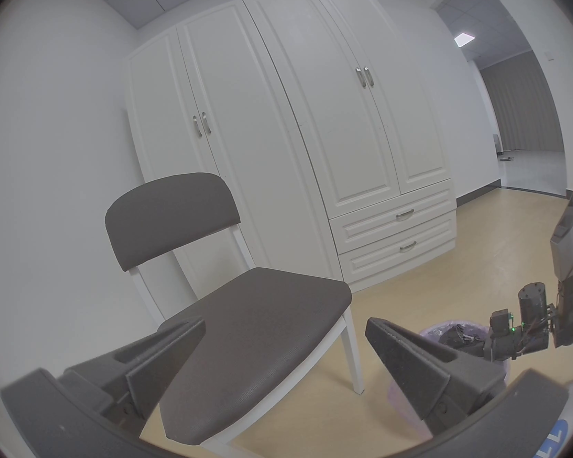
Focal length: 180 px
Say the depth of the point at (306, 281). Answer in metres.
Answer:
0.394m.
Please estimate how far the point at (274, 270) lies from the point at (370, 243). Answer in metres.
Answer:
0.569m.
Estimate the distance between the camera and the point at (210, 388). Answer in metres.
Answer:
0.179m.
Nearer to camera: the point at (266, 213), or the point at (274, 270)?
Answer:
The point at (274, 270).
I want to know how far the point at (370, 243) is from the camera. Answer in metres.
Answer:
0.846m.
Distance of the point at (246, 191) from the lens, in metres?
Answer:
0.775m.
